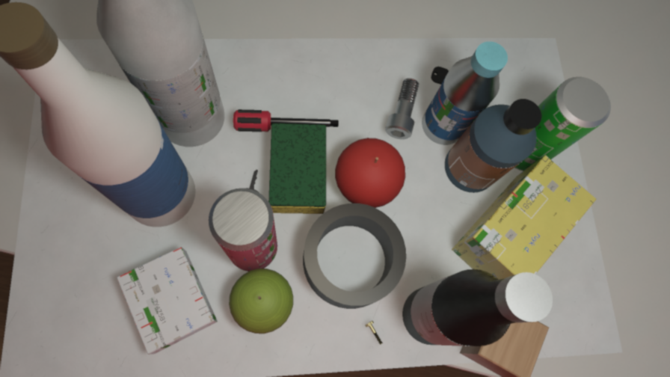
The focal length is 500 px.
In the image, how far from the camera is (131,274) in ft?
1.604

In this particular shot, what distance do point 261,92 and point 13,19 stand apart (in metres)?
0.341

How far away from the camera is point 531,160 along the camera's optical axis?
0.552m

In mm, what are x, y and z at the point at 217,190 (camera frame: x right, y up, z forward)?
(-130, -2, 549)

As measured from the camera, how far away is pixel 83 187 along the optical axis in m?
0.538

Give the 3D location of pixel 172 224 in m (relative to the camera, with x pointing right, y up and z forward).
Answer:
(-0.174, -0.038, 0.534)

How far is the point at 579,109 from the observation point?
1.520 ft

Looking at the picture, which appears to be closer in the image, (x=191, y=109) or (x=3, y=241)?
(x=191, y=109)

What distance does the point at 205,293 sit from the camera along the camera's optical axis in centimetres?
51.5

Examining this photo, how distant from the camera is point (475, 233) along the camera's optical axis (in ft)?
1.625

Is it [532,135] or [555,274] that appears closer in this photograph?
[532,135]

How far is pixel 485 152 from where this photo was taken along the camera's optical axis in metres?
0.479

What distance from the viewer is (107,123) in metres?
0.334

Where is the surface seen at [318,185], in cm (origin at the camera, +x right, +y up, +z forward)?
(-1.7, 0.4, 52.3)

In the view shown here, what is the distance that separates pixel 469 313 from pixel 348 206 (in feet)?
0.597

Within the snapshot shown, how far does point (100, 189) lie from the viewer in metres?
0.407

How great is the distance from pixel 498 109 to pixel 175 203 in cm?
32.6

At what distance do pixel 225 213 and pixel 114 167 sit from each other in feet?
0.300

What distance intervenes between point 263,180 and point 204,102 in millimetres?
112

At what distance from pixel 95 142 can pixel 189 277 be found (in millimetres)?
196
